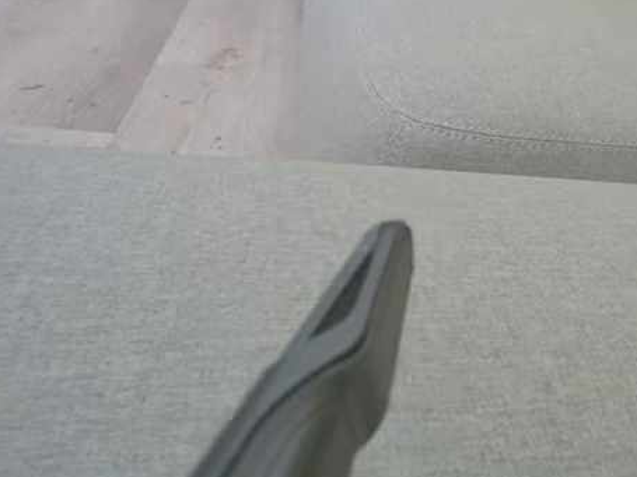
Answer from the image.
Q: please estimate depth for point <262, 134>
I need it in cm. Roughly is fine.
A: about 118 cm
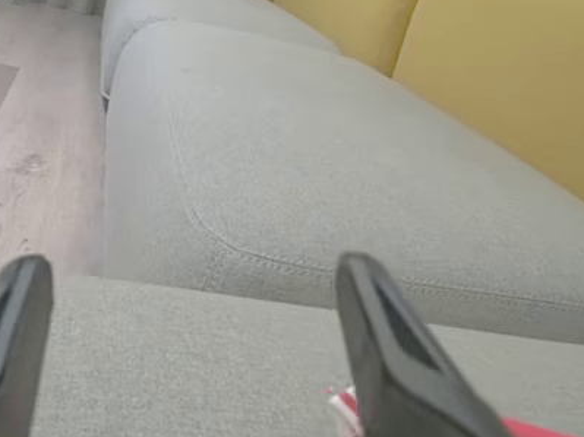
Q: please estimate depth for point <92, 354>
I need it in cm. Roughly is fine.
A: about 31 cm
